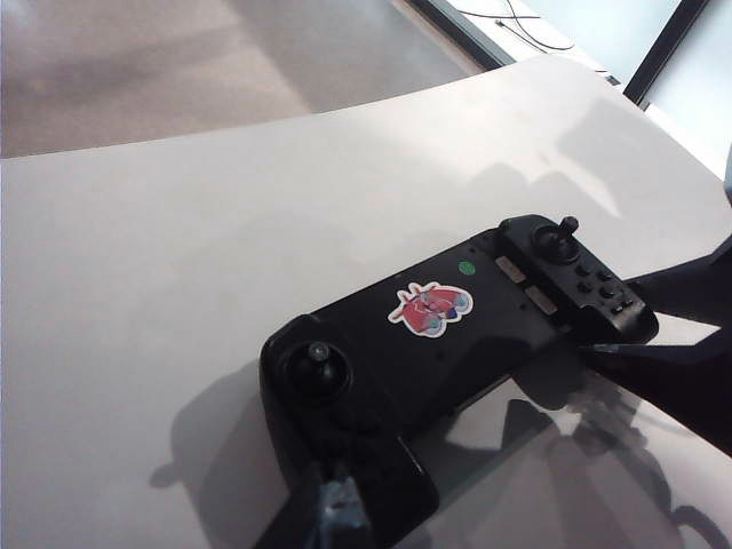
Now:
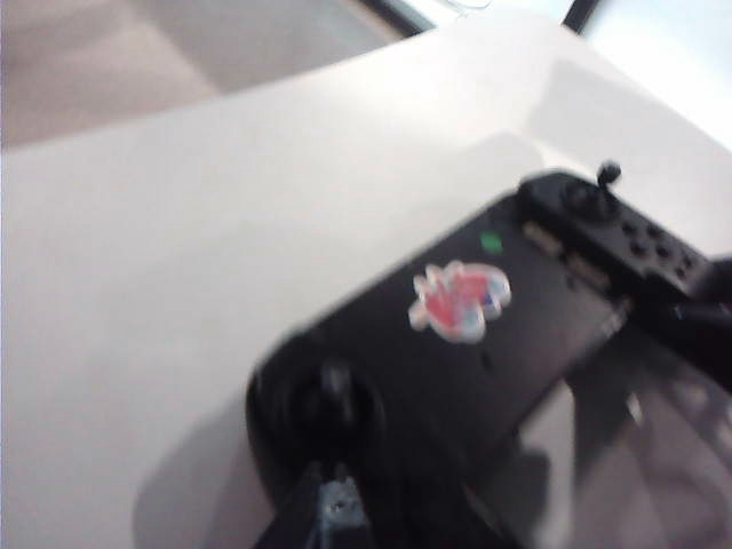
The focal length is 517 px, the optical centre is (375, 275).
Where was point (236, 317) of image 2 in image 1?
[306, 257]
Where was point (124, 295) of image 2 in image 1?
[238, 233]
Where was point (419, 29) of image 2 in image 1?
[500, 64]
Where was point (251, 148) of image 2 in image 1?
[330, 150]
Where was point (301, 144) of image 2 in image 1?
[366, 150]
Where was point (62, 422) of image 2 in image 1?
[197, 299]
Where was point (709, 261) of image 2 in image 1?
moved
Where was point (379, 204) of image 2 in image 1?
[416, 197]
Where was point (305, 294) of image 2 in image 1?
[354, 249]
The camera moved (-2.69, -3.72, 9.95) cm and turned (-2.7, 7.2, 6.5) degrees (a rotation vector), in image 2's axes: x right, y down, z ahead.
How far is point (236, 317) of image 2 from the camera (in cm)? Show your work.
In image 1: (306, 257)
Lens distortion: small
With the camera's turn undone = (306, 257) rotated by (2.7, -7.2, -6.5) degrees = (235, 244)
Disparity in y = 244 − 317 = -73 px
Pixels from centre = 244 − 275 = -31 px
Depth = (focal length × move down − pixels from centre × move ahead) ÷ disparity = (517 × (-3.72) − (-31) × 9.95) ÷ (-73) = (-1923.24 − (-308.45)) ÷ (-73) = -1614.79 ÷ (-73) = 22.1 cm
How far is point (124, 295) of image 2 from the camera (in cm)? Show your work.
In image 1: (238, 233)
Lens distortion: small
With the camera's turn undone = (238, 233) rotated by (2.7, -7.2, -6.5) degrees = (159, 226)
Disparity in y = 226 − 295 = -69 px
Pixels from centre = 226 − 275 = -49 px
Depth = (focal length × move down − pixels from centre × move ahead) ÷ disparity = (517 × (-3.72) − (-49) × 9.95) ÷ (-69) = (-1923.24 − (-487.55)) ÷ (-69) = -1435.69 ÷ (-69) = 20.8 cm
